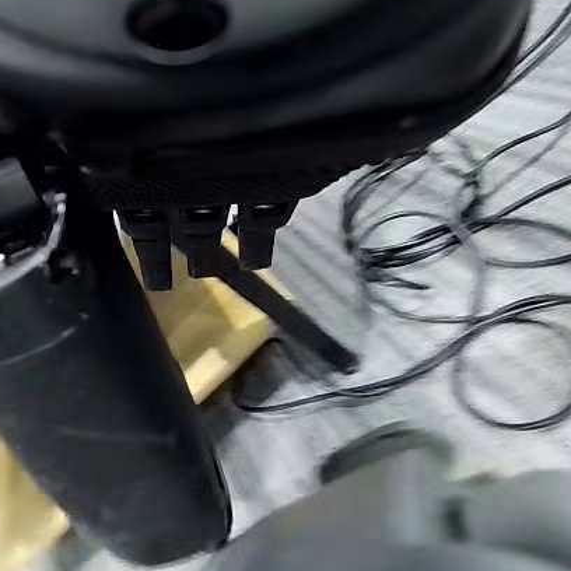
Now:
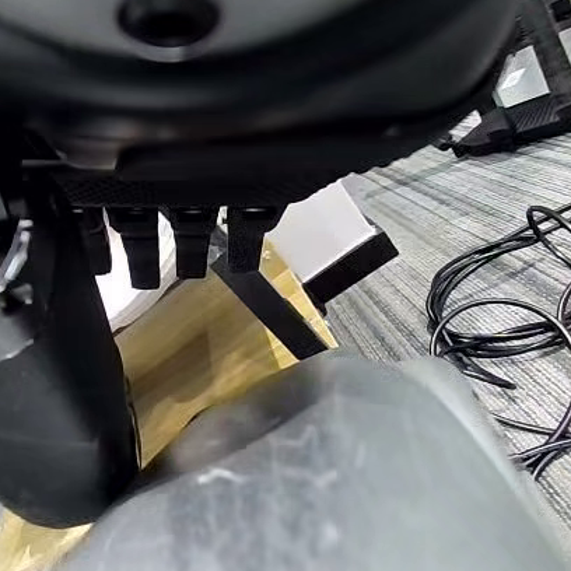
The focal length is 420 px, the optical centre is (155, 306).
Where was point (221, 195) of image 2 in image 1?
on the gripper
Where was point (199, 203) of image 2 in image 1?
on the gripper
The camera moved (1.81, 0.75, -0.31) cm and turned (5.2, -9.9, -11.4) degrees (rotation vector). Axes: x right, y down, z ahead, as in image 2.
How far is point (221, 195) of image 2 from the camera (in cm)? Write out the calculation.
Match in image 1: it moves with the camera, so can't triangulate
Estimated depth ≈ 6.9 cm
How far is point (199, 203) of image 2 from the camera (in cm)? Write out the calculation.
Match in image 1: it moves with the camera, so can't triangulate
Estimated depth ≈ 7.3 cm
